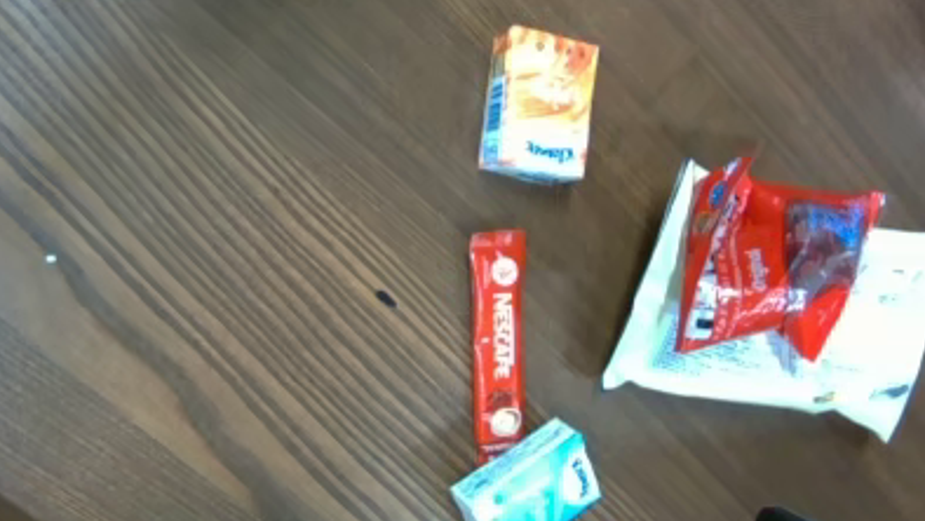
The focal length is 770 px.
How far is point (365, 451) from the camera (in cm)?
40.7
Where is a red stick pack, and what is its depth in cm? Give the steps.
Position in the image: (498, 247)
Endpoints: (497, 233), (497, 454)
Size in the image = 454 − 233 = 221 px
Actual size ≈ 12.1 cm
Distance = focal length × actual size / size in the image = 770 × 12.1 / 221 = 42.2 cm
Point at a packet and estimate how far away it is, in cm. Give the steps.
Position in the image: (536, 123)
Endpoints: (530, 178), (548, 34)
Size in the image = √((548 − 530)² + (178 − 34)²) = 145 px
Actual size ≈ 7.7 cm
Distance = focal length × actual size / size in the image = 770 × 7.7 / 145 = 40.9 cm
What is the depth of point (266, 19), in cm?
38.2
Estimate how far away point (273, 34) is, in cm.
38.3
